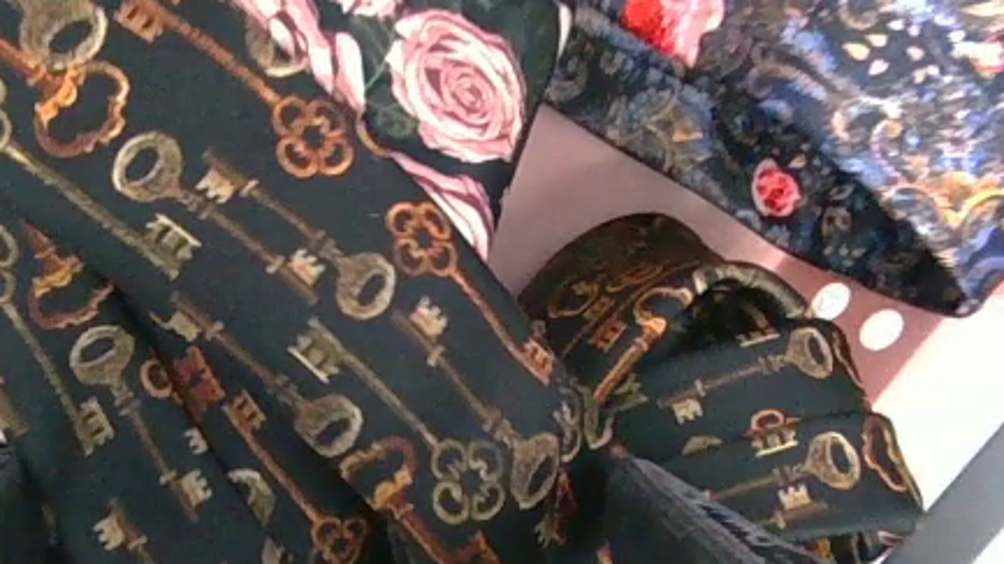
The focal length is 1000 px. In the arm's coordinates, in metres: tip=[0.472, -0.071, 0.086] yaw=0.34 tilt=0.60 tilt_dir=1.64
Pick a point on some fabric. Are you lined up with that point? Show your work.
Fabric: pixel (105, 172)
Where the gripper would land if lowered vertically: (325, 476)
Gap right in the image ≈ -0.028 m
Gap up in the image ≈ 0.046 m
Image right, in the arm's axes = (cos(yaw), sin(yaw)) = (cos(0.34), sin(0.34)) = (0.943, 0.333)
Image up, in the arm's axes = (-sin(yaw), cos(yaw)) = (-0.333, 0.943)
Move = gap right · image right + gap up · image up = -0.028 · (0.943, 0.333) + 0.046 · (-0.333, 0.943) = (-0.042, 0.034) m
Goal = tip + move = (0.472, -0.071) + (-0.042, 0.034) = (0.430, -0.037) m
Length of the move = √((-0.042)² + 0.034²) = 0.054 m
Lined up (within 0.02 m)? 0.054 ≥ 0.02, so no
